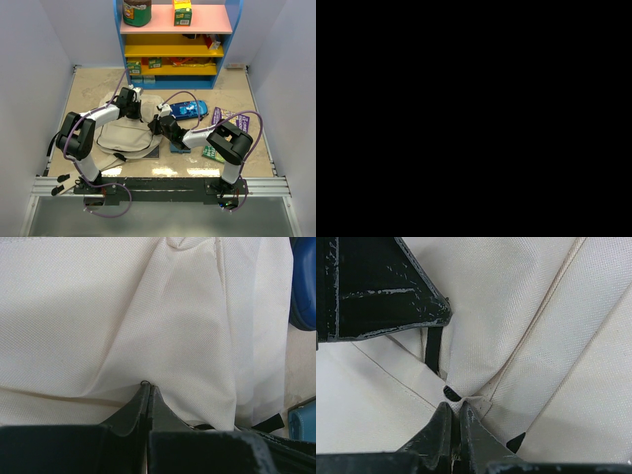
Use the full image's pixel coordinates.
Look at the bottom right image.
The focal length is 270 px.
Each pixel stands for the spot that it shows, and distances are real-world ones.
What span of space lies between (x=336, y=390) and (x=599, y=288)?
7.73 inches

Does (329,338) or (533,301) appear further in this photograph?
(533,301)

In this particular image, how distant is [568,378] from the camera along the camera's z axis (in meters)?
0.145

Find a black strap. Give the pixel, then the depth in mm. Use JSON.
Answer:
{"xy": [433, 349], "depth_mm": 174}

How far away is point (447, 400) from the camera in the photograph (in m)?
0.151

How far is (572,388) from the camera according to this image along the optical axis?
143 millimetres

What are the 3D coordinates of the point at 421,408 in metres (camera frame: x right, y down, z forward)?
(-0.034, 0.034, 0.167)

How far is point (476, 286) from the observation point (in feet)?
0.555

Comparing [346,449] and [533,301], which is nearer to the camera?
[533,301]

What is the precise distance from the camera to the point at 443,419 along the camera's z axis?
112 mm

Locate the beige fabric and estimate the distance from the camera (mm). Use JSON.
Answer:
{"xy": [542, 299], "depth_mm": 154}

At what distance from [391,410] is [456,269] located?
0.104 metres

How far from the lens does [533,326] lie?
153 mm

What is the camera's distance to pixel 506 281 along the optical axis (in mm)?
159

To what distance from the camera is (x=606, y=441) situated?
0.428 feet

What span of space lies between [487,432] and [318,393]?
18.0 centimetres

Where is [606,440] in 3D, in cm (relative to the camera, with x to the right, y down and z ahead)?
(6.5, 4.2, 13.1)

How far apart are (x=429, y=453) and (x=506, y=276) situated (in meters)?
0.117

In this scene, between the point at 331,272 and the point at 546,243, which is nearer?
the point at 331,272
